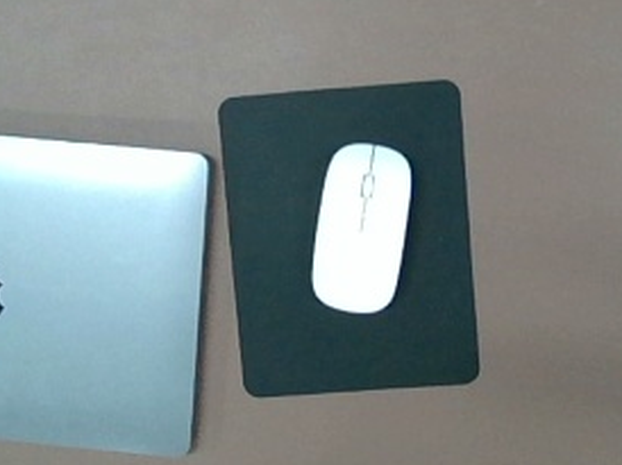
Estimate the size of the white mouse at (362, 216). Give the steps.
Physical span ≈ 11.4 cm
Edge pixels: (349, 312), (373, 146)
Span in pixels = √((373 − 349)² + (312 − 146)²) = 168 px
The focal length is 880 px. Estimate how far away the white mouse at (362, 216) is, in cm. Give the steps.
Distance = focal length × physical span ÷ span in pixels = 880 × 11.4 ÷ 168 = 59.7 cm
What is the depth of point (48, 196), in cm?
59.1
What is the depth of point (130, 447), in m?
0.609
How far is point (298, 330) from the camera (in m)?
0.609
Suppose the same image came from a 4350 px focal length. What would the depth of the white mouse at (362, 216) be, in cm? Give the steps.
Distance = focal length × physical span ÷ span in pixels = 4350 × 11.4 ÷ 168 = 295.2 cm
